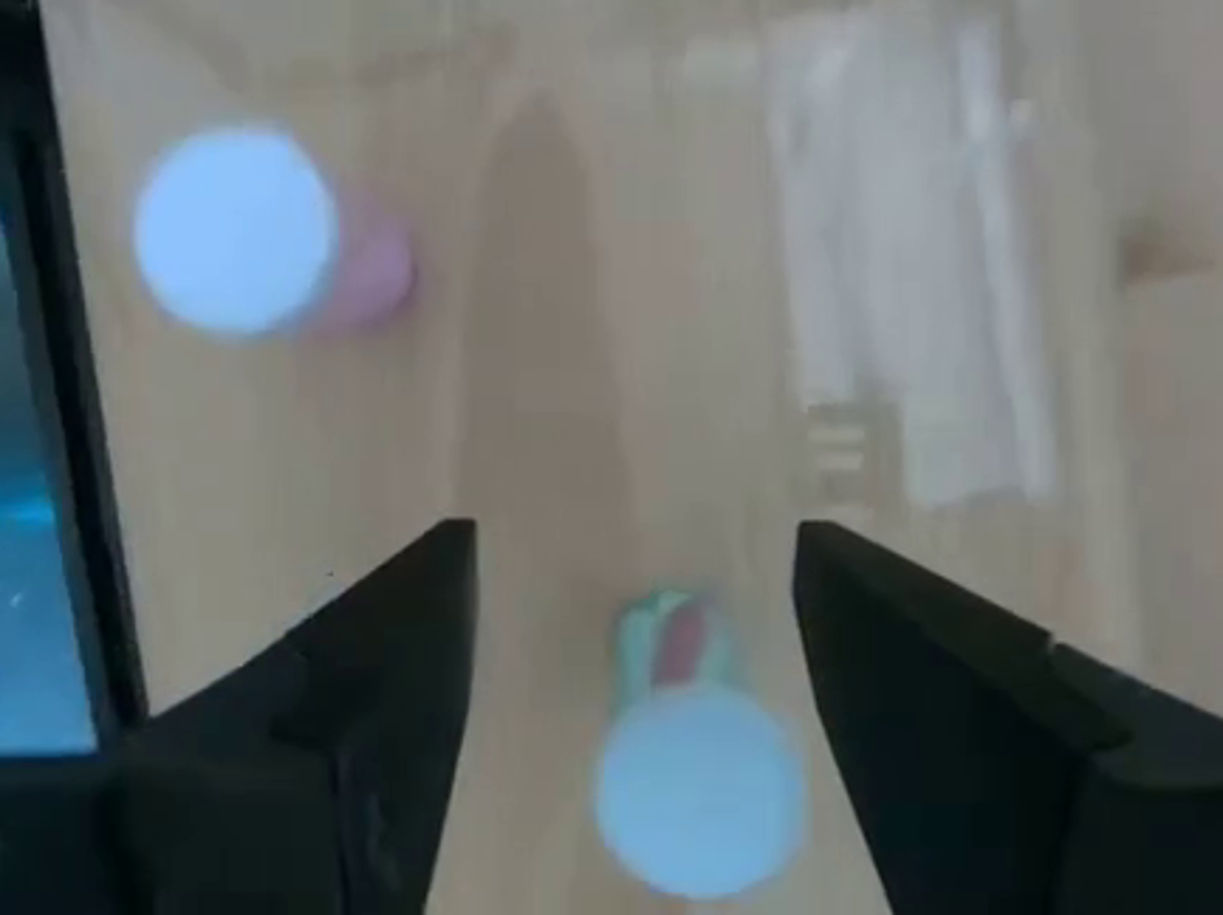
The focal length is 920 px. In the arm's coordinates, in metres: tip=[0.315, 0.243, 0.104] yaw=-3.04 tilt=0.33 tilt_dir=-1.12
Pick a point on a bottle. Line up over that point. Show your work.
Bottle: at (699, 763)
Going straight down, the gripper lands at: (656, 480)
Offset right in the picture ≈ 0.006 m
Offset up in the picture ≈ -0.029 m
Picture right, in the arm's axes = (cos(yaw), sin(yaw)) = (cos(-3.04), sin(-3.04)) = (-0.995, -0.101)
Picture up, in the arm's axes = (-sin(yaw), cos(yaw)) = (0.101, -0.995)
Move = offset right * picture right + offset up * picture up = 0.006 * (-0.995, -0.101) + (-0.029) * (0.101, -0.995) = (-0.009, 0.028) m
Goal = tip + move = (0.315, 0.243) + (-0.009, 0.028) = (0.306, 0.271) m
Length of the move = sqrt((-0.009)^2 + 0.028^2) = 0.029 m
Lined up to begin with (within 0.02 m)? 0.029 >= 0.02, so no
